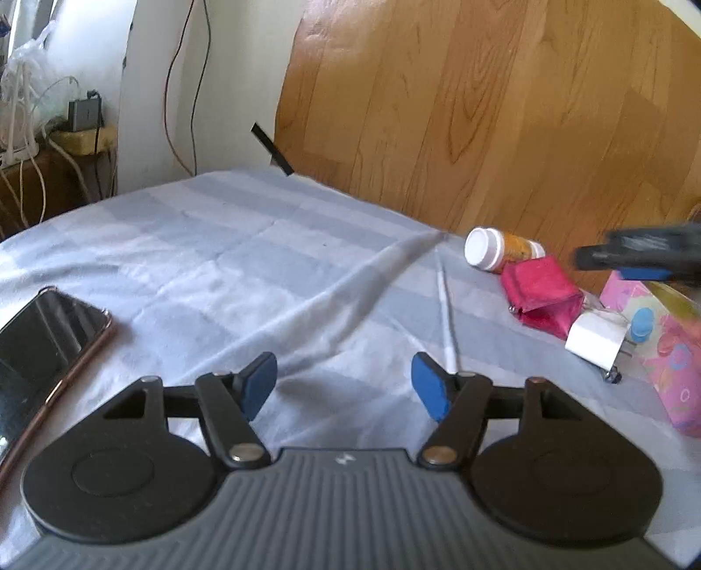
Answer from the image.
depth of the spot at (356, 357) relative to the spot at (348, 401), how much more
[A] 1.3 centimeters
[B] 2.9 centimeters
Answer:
B
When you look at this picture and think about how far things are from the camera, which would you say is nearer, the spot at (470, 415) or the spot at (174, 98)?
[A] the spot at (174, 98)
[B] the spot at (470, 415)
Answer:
B
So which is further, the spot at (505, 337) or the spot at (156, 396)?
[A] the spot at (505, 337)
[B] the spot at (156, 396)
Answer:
A
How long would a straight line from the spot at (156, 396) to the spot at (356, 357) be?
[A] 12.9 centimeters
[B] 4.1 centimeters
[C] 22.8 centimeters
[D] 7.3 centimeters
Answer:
A
